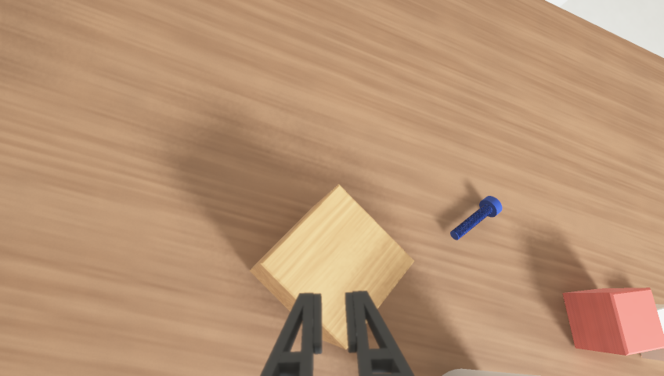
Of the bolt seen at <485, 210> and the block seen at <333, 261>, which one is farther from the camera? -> I think the bolt.
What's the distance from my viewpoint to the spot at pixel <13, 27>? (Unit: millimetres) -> About 224 millimetres from the camera.
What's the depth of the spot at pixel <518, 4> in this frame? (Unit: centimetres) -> It's 36.8 centimetres away.
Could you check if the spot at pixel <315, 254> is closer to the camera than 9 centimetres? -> No.
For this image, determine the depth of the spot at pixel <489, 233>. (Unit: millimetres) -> About 286 millimetres.
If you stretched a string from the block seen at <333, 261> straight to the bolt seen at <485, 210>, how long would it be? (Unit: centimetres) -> About 14.6 centimetres, straight-line.
